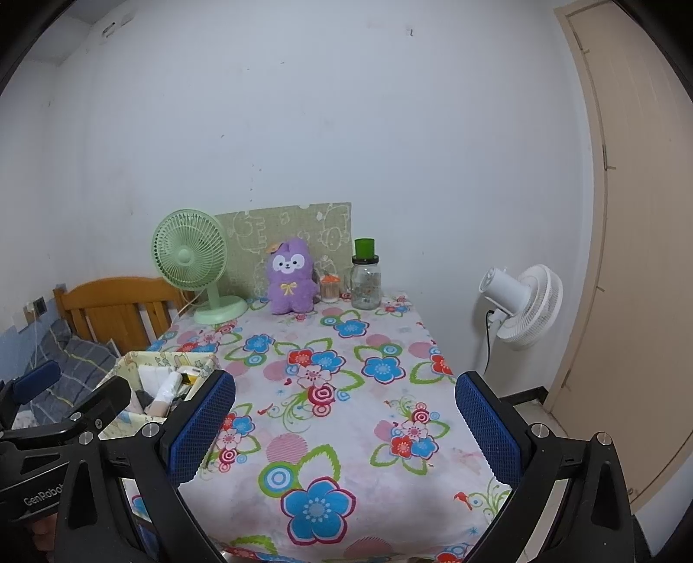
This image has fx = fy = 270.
Q: If objects are stored in an array ordered by image column, with index 0 at the left, which gets index 0: the green desk fan at pixel (189, 243) or the green lid?
A: The green desk fan
Q: Suppose the picture is shown in a mirror. Does the white floor fan at pixel (528, 302) then appear on the left?
A: Yes
Q: Which direction, right or left as seen by the camera, moves the white floor fan at pixel (528, 302) horizontally farther from the green lid?
A: Right
